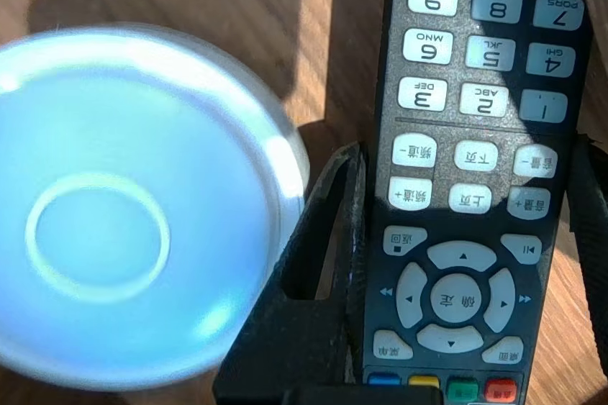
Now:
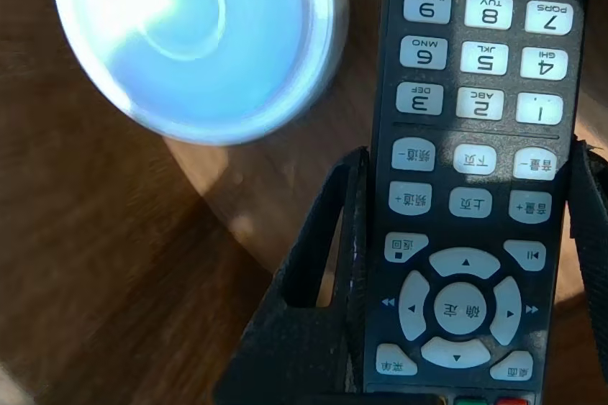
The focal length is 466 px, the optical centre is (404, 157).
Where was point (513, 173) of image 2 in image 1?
moved
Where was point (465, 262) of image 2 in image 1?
moved
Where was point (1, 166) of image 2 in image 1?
out of view
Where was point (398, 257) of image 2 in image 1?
moved
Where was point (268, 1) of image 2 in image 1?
[204, 214]
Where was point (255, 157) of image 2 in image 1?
hidden
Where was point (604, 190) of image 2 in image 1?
on the gripper
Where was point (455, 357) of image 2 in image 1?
moved
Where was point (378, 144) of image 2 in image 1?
on the gripper
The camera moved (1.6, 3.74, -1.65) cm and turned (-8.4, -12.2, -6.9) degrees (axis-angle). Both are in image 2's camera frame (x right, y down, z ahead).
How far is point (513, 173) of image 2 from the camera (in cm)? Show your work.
Same point in image 1: it moved, so can't triangulate
Depth ≈ 10.1 cm
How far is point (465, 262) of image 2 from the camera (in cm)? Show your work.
Same point in image 1: it moved, so can't triangulate
Depth ≈ 10.2 cm
